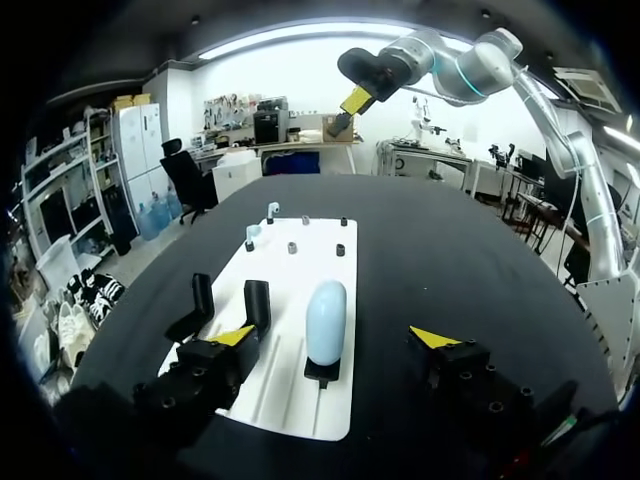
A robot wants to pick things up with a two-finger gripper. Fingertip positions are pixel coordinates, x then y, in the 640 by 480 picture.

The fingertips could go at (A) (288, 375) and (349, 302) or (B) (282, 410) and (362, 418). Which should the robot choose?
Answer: A

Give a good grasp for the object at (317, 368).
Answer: [[293, 336], [361, 339]]

